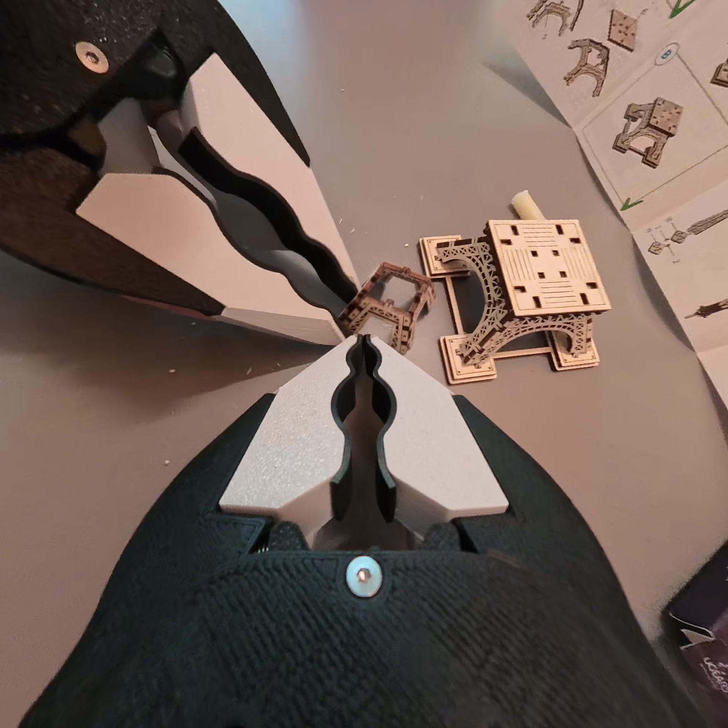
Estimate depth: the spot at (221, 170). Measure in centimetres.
9.9
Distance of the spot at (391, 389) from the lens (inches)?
3.8
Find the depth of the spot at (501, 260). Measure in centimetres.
13.2
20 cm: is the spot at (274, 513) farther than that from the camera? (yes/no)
no
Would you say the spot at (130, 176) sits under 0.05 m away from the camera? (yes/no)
no
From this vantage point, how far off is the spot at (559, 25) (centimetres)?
19.0
